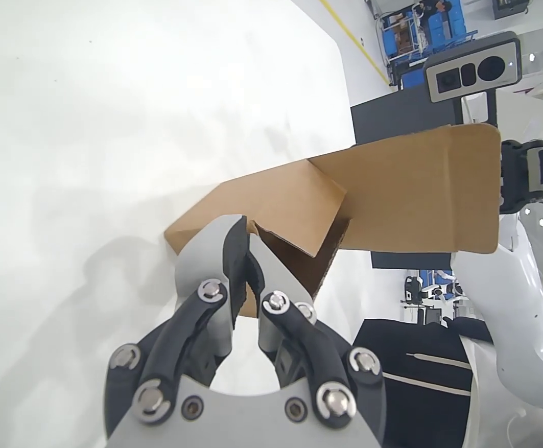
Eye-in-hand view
Roughly how far is the carton at (404, 195) from point (108, 293) in the actual scene (cm)? Answer in JSON. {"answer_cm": 18.9}
Work out how much farther the carton at (404, 195) lies from the camera than point (118, 328) does. In cm, please. Answer in JSON. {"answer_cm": 2.5}
Which is closer to the camera if you compare point (28, 372) and point (473, 17)? Answer in JSON. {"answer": "point (28, 372)"}
how far away is point (108, 293) from the camera in this shot
In cm, please. Answer in JSON. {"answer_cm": 13.1}
